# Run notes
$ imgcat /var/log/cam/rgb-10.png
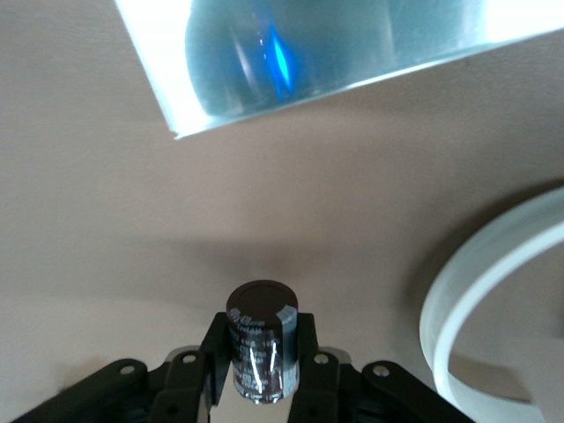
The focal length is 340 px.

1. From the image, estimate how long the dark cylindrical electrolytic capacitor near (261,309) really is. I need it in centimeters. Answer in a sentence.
The longest side of the dark cylindrical electrolytic capacitor near (261,309) is approximately 5.1cm.
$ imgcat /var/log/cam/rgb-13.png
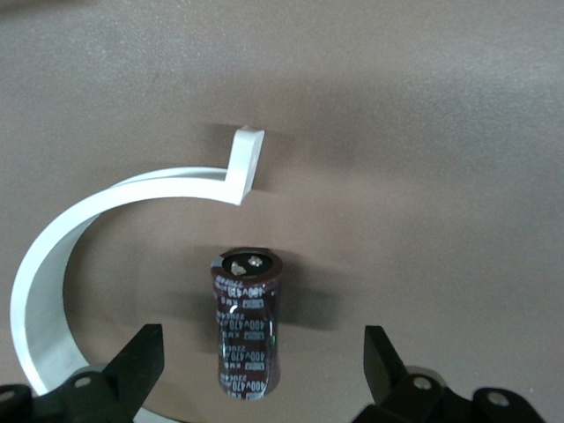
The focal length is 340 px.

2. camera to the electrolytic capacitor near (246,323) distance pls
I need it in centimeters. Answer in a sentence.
The camera is separated from the electrolytic capacitor near (246,323) by 13.6cm.
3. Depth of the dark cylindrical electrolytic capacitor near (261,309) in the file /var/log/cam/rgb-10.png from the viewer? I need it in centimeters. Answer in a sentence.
The range from the camera to the dark cylindrical electrolytic capacitor near (261,309) in the file /var/log/cam/rgb-10.png is 13.8cm.
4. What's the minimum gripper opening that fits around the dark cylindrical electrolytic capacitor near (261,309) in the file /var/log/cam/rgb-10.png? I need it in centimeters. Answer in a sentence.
The true width of the dark cylindrical electrolytic capacitor near (261,309) in the file /var/log/cam/rgb-10.png is 2.6cm.
